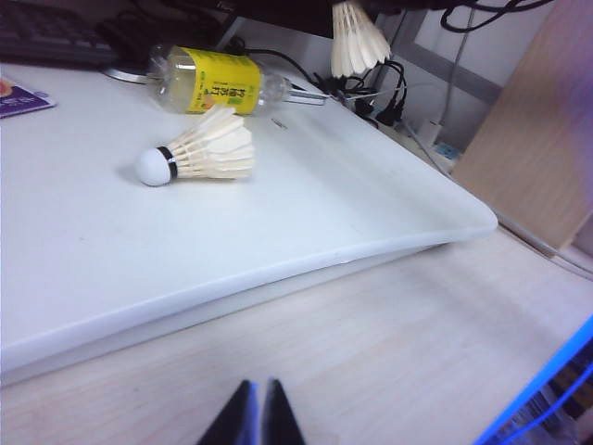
Hey, can you tell me whether the yellow label near (227, 79) is to the left of the gripper?
(A) Yes
(B) No
Answer: (A) Yes
Which way — left or right — should the gripper slide to line up with the shuttlecock near (215, 148)?
(A) right
(B) left
Answer: (B) left
Would the fingertips end up short of the yellow label near (227, 79) if the gripper moved forward exactly 25 centimetres?
(A) No
(B) Yes
Answer: (B) Yes
Which vertical direction in the image is the yellow label near (227, 79) from the shuttlecock near (215, 148)? Select up or down.
(A) down
(B) up
Answer: (B) up
